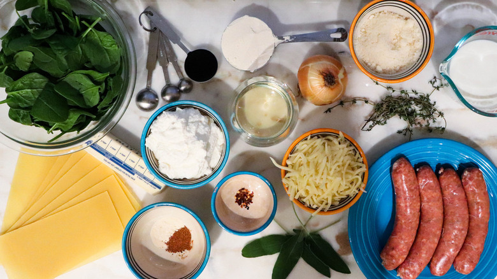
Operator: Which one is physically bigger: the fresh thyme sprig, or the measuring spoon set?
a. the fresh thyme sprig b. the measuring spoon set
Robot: a
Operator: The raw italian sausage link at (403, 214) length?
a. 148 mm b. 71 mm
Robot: a
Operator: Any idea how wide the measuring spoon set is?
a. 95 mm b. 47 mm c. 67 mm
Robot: a
